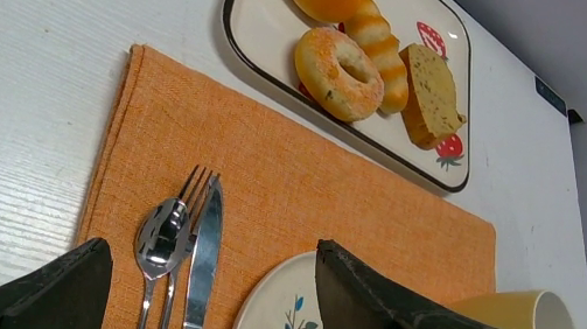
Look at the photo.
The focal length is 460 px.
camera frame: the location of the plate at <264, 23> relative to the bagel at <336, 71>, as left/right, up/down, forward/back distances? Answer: Left 6 cm; up 5 cm; forward 2 cm.
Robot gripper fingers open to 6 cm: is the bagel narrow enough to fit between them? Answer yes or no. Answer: No.
